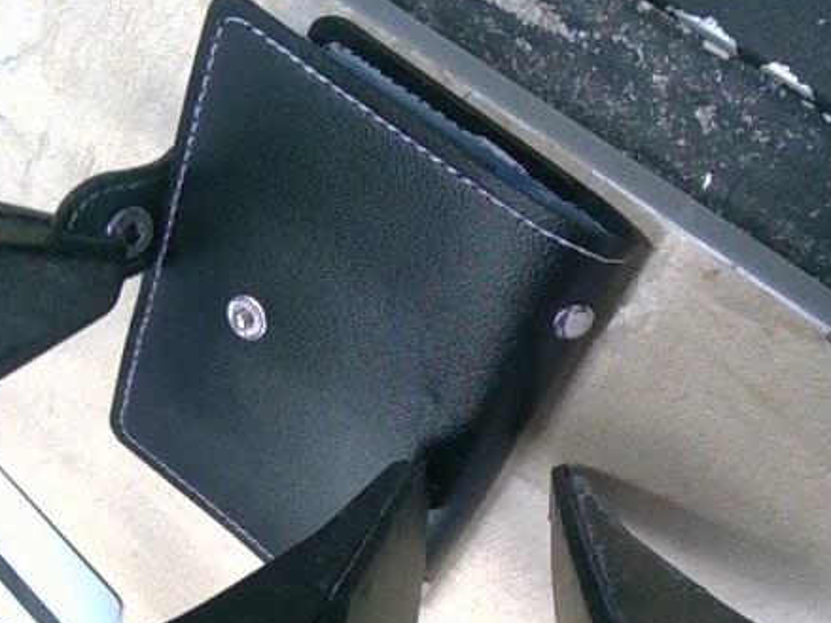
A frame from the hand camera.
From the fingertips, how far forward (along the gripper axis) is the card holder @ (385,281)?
20 mm
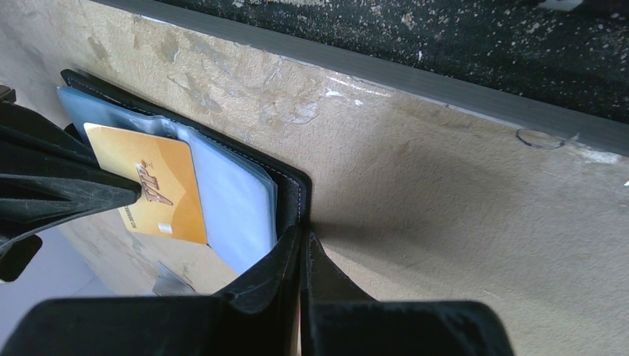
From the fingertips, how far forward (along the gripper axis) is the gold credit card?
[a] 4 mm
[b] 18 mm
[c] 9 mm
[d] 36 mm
d
